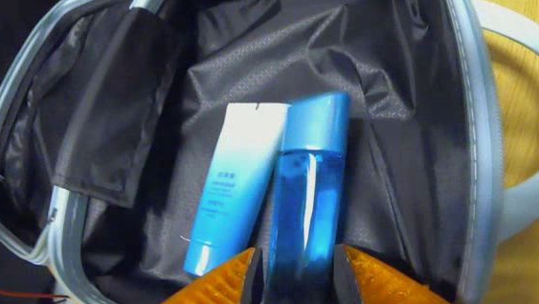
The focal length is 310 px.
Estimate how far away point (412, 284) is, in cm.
9.4
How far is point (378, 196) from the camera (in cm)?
16.8
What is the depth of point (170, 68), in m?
0.22
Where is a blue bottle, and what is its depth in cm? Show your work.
Position in the image: (308, 175)
Edge pixels: (273, 208), (338, 215)
Apparent size = sqrt((338 - 273)^2 + (215 - 208)^2) = 65 px
True size ≈ 3.0 cm
Depth = focal length * true size / apparent size = 310 * 3.0 / 65 = 14.3 cm
